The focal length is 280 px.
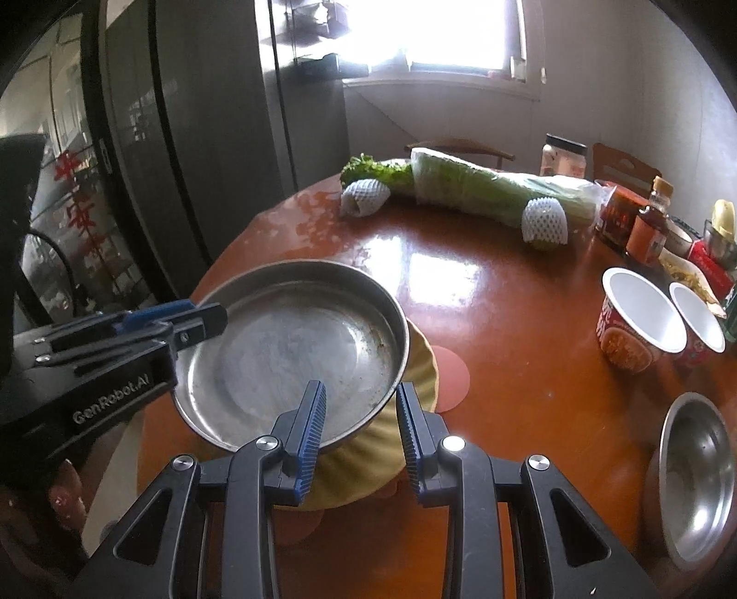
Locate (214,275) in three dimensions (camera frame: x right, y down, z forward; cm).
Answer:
(-18.4, -5.0, 31.4)

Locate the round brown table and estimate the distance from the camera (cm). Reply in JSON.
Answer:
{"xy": [506, 332], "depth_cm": 22.0}

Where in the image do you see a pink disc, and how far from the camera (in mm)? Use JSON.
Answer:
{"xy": [454, 377], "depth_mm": 162}

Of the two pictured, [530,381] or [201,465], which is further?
[530,381]

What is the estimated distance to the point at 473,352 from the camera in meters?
0.209

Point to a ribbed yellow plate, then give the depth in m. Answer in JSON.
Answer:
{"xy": [363, 466], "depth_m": 0.131}

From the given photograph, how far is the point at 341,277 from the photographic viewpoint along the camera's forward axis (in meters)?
0.182

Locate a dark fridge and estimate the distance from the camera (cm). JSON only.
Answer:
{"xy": [184, 161], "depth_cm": 78.9}

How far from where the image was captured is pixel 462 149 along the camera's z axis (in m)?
1.051

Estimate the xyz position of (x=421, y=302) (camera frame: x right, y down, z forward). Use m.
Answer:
(0.052, -0.012, 0.253)

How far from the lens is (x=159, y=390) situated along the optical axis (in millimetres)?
82

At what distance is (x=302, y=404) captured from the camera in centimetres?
10.3

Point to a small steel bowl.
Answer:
(695, 474)

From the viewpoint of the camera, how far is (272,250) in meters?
0.341

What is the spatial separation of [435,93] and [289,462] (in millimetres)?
1415

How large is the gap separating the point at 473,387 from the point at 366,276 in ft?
0.352

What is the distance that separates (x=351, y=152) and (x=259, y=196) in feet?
2.129

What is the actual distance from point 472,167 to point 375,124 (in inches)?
42.34

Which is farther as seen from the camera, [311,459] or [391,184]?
[391,184]

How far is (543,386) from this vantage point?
179mm

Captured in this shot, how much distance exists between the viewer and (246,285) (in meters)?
0.183

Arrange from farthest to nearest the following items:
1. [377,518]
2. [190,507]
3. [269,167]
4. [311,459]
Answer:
[269,167] > [377,518] > [311,459] > [190,507]
